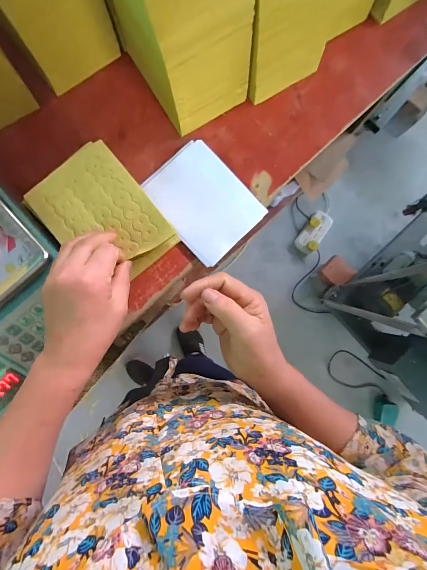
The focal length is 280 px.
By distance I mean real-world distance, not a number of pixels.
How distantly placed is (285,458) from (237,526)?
5.7cm

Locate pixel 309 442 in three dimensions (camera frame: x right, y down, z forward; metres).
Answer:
(0.078, 0.129, 0.232)

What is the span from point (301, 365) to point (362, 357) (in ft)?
1.098

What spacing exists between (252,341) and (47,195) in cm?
30.1

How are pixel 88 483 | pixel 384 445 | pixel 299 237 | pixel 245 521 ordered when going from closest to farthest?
pixel 245 521 → pixel 88 483 → pixel 384 445 → pixel 299 237

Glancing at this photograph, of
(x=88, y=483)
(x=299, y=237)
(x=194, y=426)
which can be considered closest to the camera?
(x=88, y=483)

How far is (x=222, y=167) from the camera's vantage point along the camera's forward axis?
0.418 m

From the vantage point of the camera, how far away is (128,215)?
0.346m

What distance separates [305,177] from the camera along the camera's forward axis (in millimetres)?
802

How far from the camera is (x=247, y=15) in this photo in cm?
32.0

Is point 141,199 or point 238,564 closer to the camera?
point 238,564

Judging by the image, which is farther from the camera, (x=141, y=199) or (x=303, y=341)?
(x=303, y=341)

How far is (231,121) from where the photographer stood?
17.05 inches

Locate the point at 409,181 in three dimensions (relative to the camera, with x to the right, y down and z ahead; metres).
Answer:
(0.910, -0.481, 1.315)

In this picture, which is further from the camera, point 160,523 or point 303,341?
point 303,341

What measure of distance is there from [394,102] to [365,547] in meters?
1.515

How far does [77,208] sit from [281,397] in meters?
0.323

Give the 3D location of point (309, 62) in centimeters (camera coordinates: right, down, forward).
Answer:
(14.3, -33.3, 42.6)

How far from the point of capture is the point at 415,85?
1.161 metres

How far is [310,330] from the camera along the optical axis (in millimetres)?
1315

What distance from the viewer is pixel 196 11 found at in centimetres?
29.3

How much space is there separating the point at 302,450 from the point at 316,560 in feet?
0.273

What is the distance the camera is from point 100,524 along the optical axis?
17.7 centimetres
